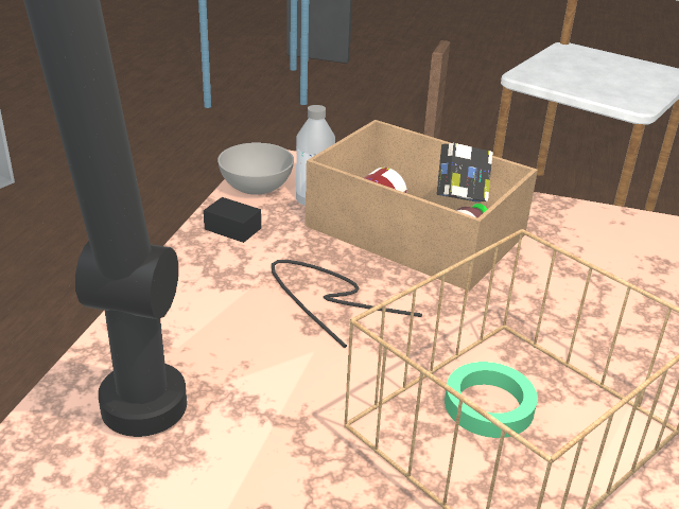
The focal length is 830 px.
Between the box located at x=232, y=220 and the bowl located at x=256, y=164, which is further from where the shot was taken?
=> the bowl
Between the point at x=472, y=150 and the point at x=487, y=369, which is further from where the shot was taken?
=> the point at x=472, y=150
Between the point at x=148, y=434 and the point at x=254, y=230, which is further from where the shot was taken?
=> the point at x=254, y=230
